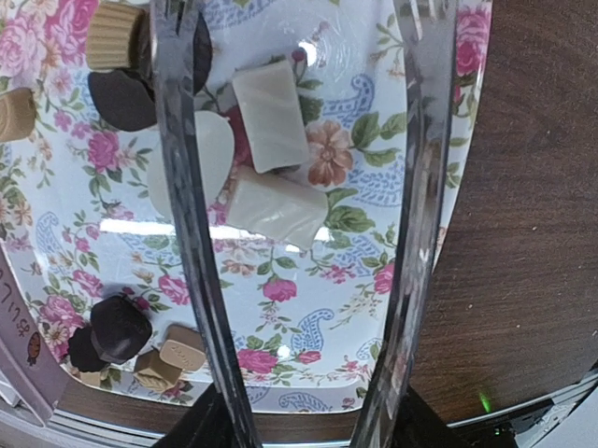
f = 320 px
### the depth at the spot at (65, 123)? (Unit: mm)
103 millimeters.

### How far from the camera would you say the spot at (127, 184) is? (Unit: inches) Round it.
5 inches.

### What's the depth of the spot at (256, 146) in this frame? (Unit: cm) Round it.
10 centimeters.

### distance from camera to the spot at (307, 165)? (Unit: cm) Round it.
12 centimeters.

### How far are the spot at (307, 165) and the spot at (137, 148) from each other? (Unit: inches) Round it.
3 inches.

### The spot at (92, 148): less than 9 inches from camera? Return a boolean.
True

